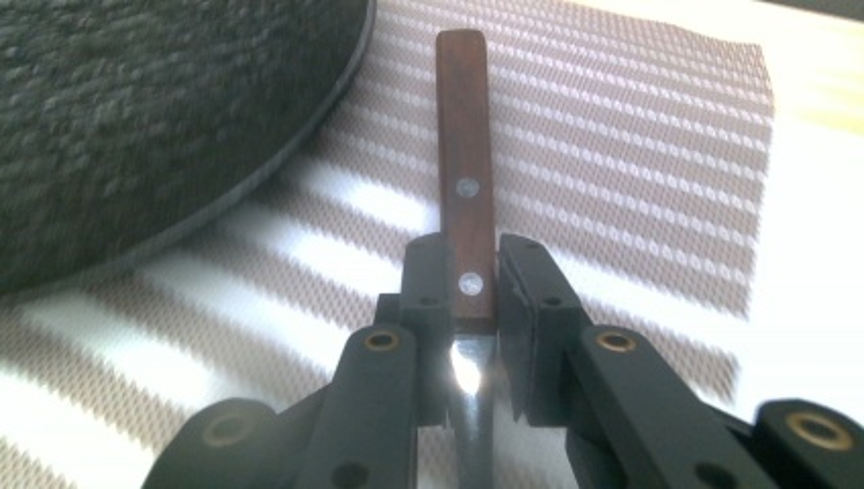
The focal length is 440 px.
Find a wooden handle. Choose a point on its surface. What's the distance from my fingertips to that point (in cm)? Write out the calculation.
Where the fingertips would meet: pixel (466, 278), depth ~ 11.2 cm
Wooden handle: pixel (459, 45), depth ~ 10.6 cm
Ahead = object depth - fingertip depth = 10.6 - 11.2 = -0.6 cm
Right of the fingertips ~ -0.2 cm
Down from the fingertips ~ -5.6 cm
Distance = sqrt(ahead**2 + right**2 + down**2) = sqrt((-0.6)**2 + (-0.2)**2 + (-5.6)**2) = 5.6 cm
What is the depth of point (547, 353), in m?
0.07
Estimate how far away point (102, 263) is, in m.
0.10
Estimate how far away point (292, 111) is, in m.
0.12
